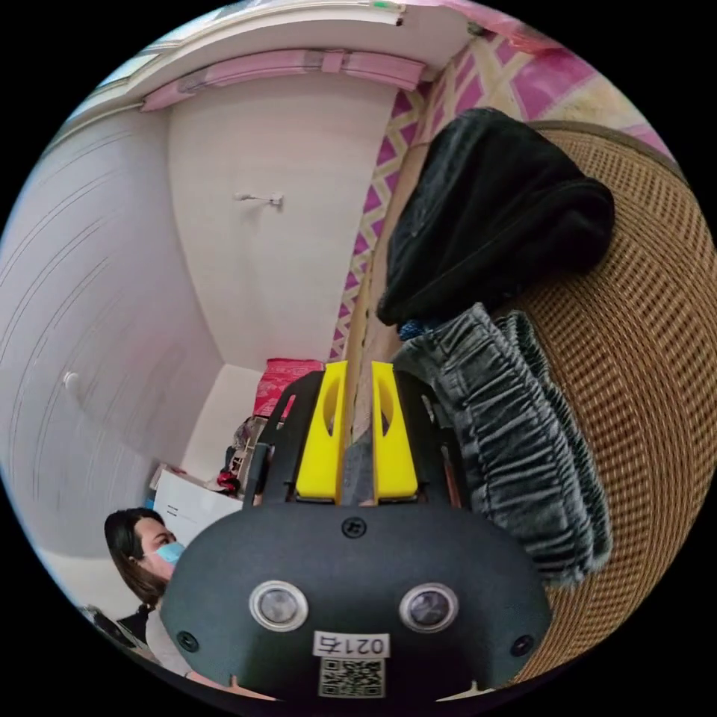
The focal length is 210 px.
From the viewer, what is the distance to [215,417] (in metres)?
3.21

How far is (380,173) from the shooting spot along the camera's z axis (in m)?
1.31

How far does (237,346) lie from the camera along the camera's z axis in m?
3.30

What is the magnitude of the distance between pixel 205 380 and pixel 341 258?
3153 millimetres

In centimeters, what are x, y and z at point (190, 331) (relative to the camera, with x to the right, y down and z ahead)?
(-253.4, -49.1, 254.4)

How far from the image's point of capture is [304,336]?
3.03 meters

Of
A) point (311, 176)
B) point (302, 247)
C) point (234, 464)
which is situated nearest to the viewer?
point (311, 176)

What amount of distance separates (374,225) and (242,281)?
170.4cm

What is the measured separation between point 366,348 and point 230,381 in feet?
11.80

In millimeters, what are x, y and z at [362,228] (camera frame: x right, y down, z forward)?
(5, -1243, 1736)

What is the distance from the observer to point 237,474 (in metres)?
2.60

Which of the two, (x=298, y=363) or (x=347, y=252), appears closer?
(x=347, y=252)

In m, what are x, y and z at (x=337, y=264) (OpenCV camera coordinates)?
(-0.259, -1.047, 2.082)

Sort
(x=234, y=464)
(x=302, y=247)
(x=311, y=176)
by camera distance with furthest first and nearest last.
(x=234, y=464) → (x=302, y=247) → (x=311, y=176)

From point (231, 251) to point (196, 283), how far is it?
863 mm

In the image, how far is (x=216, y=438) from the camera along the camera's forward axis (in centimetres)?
302.8

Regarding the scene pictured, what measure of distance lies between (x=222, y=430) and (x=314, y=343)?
2210 mm

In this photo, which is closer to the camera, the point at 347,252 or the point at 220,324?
the point at 347,252

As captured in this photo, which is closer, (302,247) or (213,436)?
(302,247)

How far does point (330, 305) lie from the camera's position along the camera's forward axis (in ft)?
8.32

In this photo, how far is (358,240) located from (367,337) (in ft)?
4.13

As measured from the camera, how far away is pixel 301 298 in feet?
8.14

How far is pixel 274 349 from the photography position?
3.31 meters
